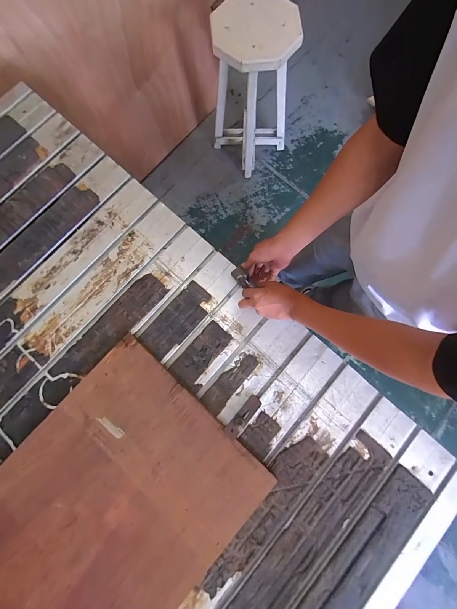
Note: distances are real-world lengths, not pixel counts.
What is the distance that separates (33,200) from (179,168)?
964 millimetres

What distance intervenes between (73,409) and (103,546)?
0.894 ft

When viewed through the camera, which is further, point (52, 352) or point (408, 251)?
point (52, 352)

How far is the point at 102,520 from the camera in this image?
583 millimetres

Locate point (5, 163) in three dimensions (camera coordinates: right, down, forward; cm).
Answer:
(-59.0, -38.1, 68.1)

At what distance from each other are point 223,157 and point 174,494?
1.505 meters

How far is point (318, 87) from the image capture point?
148.1 centimetres

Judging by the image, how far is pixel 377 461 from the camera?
1.943 ft

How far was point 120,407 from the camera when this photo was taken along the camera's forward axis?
60.1 centimetres

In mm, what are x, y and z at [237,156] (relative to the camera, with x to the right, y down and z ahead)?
(53, -855, 1435)

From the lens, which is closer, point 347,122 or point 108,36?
point 108,36

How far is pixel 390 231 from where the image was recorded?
0.360m

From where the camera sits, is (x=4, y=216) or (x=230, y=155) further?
(x=230, y=155)

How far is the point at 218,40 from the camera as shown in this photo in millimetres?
808

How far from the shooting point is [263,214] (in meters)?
1.427

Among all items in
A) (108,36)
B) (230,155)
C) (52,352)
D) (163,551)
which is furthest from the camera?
(230,155)

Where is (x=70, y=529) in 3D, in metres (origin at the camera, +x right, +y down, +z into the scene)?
(-0.317, 0.447, 0.579)

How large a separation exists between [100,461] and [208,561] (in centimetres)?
29.3

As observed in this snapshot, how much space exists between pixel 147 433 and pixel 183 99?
162.1 cm

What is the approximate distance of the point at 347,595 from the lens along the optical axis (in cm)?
57.8

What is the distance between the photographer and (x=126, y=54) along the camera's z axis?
3.398ft

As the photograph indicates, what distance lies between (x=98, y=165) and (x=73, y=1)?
0.667 m

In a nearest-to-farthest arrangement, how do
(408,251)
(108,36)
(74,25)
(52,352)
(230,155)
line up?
(408,251), (52,352), (74,25), (108,36), (230,155)
